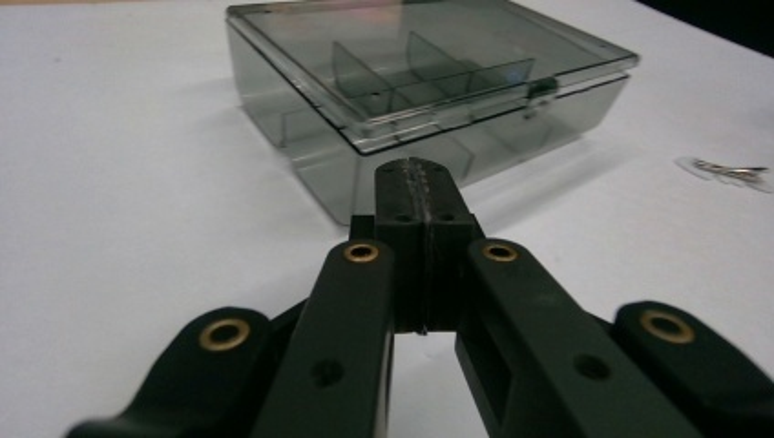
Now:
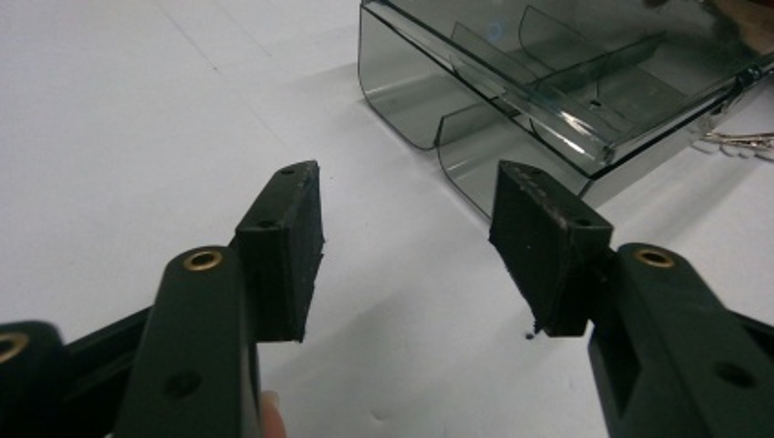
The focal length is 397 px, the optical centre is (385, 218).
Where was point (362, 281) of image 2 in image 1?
hidden
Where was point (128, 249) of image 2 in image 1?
[209, 222]
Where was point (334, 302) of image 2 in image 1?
hidden
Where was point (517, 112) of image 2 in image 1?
moved
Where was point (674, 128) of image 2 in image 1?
moved
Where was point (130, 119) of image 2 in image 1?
[208, 126]
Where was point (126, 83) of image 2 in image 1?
[205, 99]
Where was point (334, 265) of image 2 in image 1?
hidden
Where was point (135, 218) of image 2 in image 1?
[214, 200]
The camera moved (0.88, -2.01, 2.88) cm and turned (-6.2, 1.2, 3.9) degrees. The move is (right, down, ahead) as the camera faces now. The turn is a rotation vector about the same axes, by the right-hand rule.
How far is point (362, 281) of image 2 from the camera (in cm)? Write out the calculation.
Match in image 1: hidden, so can't triangulate
Estimated depth ~ 13.1 cm
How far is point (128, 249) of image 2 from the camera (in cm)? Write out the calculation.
Match in image 1: (209, 222)
Lens distortion: small
With the camera's turn undone = (209, 222) rotated by (6.2, -1.2, -3.9) degrees = (198, 191)
Shift in x = 198 - 128 = 70 px
Pixels from centre = 198 - 385 = -187 px
Depth = (focal length * move right - pixels from centre * move ahead) / shift = (397 * 0.88 - (-187) * 2.88) / 70 = (349.36 - (-538.56)) / 70 = 887.92 / 70 = 12.7 cm
